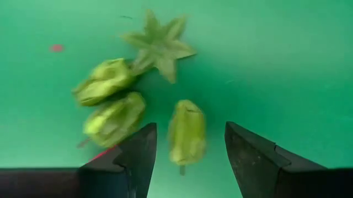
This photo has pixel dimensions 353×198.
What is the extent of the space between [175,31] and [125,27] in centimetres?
3.5

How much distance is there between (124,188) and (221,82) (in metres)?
0.09

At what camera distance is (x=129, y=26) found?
120 millimetres

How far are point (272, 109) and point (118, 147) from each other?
100mm

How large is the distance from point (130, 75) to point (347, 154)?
0.15 m

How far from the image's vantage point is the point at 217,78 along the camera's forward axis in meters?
0.12

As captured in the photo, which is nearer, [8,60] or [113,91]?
[113,91]

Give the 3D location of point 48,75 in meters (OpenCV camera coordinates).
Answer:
(-0.097, -0.018, 0.135)

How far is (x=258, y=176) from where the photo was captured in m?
0.08

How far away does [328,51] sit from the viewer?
0.11 meters

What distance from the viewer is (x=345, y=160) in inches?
4.69

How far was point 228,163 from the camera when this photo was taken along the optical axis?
0.425ft

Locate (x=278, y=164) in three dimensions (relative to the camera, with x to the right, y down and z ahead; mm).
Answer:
(38, 24, 65)

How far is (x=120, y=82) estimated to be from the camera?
0.359ft

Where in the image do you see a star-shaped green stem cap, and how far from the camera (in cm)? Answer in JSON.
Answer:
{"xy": [159, 47], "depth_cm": 11.8}

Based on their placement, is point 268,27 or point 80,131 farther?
point 80,131

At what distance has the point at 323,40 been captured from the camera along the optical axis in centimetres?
10.8
